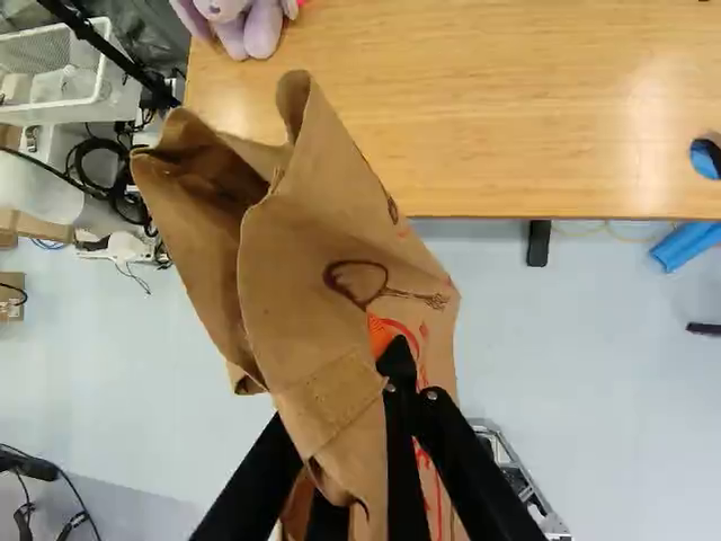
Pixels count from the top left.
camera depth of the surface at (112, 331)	138 centimeters
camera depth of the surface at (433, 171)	47 centimeters
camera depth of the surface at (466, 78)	47 centimeters
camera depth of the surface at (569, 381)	106 centimeters
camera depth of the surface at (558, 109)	44 centimeters
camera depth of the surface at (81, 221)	73 centimeters
